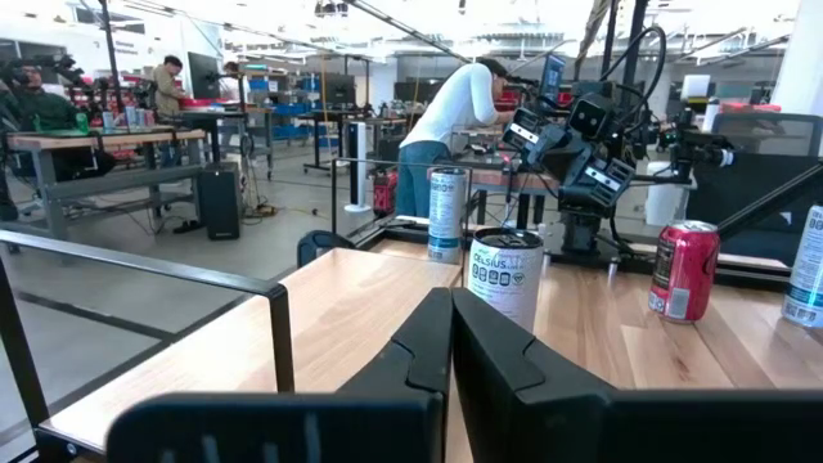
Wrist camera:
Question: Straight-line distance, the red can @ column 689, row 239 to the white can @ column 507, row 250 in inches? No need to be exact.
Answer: 13 inches

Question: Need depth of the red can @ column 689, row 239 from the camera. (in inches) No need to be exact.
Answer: 20 inches

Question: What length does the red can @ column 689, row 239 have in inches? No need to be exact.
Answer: 5 inches

